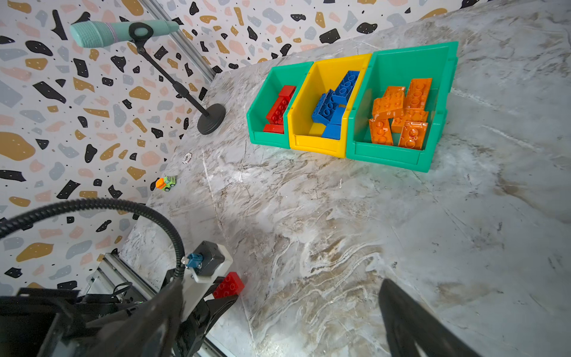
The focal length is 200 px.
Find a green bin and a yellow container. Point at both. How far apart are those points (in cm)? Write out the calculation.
Green bin: pixel (395, 66), depth ≈ 35.2 cm
Yellow container: pixel (328, 71), depth ≈ 42.6 cm
Gap across the image ≈ 10.6 cm
Depth gap = 42.6 − 35.2 = 7.4 cm
Distance = √(gap across the image² + depth gap²) = √(10.6² + 7.4²) = 12.9 cm
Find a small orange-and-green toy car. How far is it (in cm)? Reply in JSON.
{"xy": [165, 182], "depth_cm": 60.8}
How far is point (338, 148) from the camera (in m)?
0.352
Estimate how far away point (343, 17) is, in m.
0.520
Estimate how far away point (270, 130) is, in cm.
46.9
